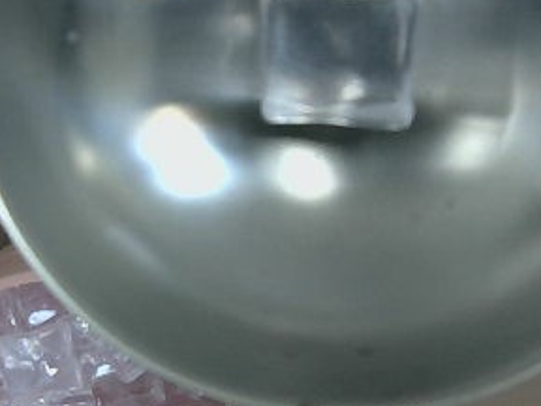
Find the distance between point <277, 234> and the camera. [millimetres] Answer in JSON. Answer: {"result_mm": 123}
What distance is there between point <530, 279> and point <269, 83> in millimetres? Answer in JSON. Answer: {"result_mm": 46}
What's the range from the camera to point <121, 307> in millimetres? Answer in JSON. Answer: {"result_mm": 112}
